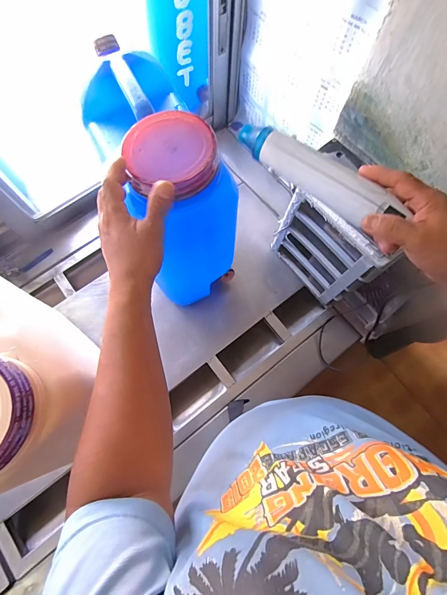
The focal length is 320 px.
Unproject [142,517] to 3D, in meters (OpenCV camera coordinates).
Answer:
(-0.067, 0.180, 0.264)

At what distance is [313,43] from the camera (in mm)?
615

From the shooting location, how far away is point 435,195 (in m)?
0.31

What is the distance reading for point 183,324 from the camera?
2.528 feet

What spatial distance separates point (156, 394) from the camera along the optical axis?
0.34 meters

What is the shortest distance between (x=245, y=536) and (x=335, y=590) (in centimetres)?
6.4

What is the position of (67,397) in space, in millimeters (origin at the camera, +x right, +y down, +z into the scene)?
(-178, 115, 370)

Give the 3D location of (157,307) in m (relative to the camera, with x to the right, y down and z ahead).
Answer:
(-0.158, 0.023, 0.777)

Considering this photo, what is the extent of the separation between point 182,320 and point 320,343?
334 mm

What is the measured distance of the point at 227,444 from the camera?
0.38m

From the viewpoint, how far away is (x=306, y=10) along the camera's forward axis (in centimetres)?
58.9

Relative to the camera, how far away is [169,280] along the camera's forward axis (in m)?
0.67

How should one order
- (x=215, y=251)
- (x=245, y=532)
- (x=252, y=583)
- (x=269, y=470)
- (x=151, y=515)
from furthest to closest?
(x=215, y=251)
(x=269, y=470)
(x=151, y=515)
(x=245, y=532)
(x=252, y=583)

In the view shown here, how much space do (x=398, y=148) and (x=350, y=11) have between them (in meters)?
0.23

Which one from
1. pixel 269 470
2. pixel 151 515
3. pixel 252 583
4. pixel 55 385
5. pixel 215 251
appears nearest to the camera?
pixel 252 583

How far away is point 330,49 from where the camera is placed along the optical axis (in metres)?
0.59

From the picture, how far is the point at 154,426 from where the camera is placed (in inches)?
12.74

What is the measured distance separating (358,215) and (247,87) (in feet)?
2.33

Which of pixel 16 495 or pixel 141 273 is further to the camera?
pixel 16 495

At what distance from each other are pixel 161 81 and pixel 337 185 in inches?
14.28

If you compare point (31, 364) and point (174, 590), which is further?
point (31, 364)

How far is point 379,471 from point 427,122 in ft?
1.70

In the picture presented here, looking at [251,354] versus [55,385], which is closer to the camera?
[55,385]
